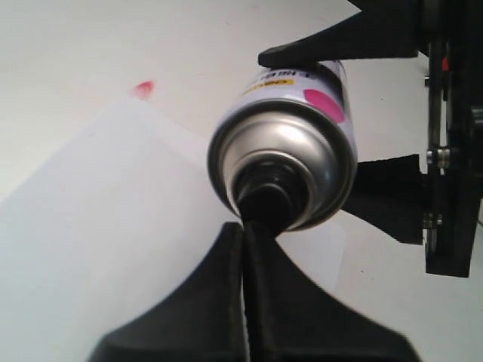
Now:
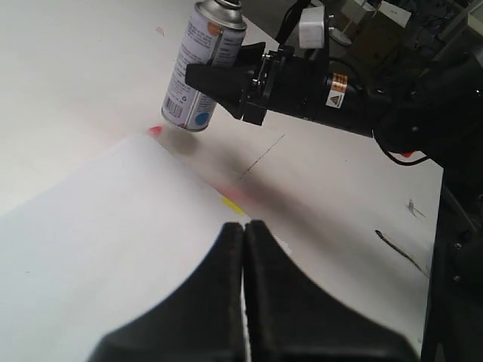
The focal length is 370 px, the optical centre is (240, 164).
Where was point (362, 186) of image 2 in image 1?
[406, 126]
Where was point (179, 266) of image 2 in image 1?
hidden
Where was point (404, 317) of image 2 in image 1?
[480, 289]
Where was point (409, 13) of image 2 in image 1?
out of view
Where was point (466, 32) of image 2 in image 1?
out of view
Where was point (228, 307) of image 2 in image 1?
on the gripper
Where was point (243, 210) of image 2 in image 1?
hidden
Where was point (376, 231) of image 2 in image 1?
hidden
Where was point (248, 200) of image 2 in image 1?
hidden
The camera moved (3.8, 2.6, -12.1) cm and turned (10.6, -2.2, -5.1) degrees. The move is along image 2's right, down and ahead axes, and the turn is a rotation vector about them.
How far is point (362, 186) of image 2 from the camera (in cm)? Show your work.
Same point in image 1: (406, 126)
Lens distortion: small
Corrected for the turn = (406, 126) rotated by (-10.6, 2.2, 5.1) degrees = (423, 210)
Disparity in x = 423 - 362 = 61 px
Pixels from centre = 423 - 240 = 183 px
Depth = (focal length * move right - pixels from centre * move ahead) / disparity = (370 * 3.8 - 183 * (-12.1)) / 61 = (1406 - (-2214.3)) / 61 = 3620.3 / 61 = 59.3 cm
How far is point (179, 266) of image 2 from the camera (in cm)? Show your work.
Same point in image 1: hidden, so can't triangulate
Depth ~ 35.6 cm
